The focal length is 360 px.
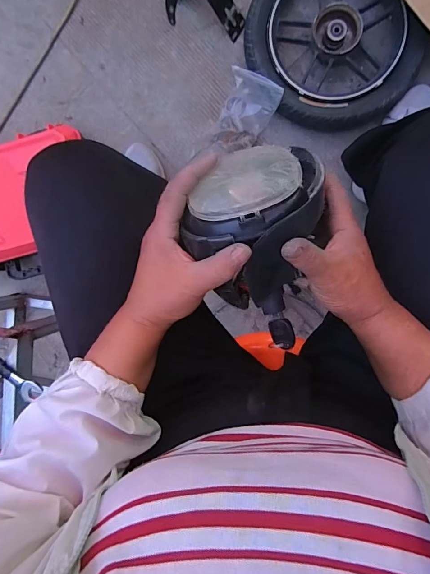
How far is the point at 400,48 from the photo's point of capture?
0.668 metres

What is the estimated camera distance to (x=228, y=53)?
30.02 inches

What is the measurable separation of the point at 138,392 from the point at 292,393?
14.6 centimetres

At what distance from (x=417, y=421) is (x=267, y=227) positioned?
0.204 meters

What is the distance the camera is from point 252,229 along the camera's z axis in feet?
0.871

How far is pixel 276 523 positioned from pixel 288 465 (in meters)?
0.035

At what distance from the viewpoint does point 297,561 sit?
6.90 inches

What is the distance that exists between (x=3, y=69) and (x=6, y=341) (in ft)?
2.255

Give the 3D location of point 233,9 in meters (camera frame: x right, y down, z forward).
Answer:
(0.039, -0.579, 0.719)

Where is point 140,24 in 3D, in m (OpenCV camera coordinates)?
(-0.168, -0.593, 0.784)

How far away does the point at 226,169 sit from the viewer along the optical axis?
10.81 inches

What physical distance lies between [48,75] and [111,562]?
964 millimetres

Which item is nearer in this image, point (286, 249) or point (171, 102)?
point (286, 249)

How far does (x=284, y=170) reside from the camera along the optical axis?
26.2 cm

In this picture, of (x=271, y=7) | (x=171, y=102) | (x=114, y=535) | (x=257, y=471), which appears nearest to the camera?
(x=114, y=535)

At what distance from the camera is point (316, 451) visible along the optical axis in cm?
22.9

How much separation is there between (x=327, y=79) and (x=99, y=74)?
0.514 meters

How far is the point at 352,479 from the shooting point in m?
0.200

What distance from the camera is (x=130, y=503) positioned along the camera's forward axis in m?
0.205

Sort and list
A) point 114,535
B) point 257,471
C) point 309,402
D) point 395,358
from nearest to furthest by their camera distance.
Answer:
point 114,535 < point 257,471 < point 395,358 < point 309,402

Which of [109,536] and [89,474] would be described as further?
[89,474]

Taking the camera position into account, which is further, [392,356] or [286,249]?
[392,356]

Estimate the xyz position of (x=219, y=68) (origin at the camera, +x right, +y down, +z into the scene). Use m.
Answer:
(0.011, -0.484, 0.770)
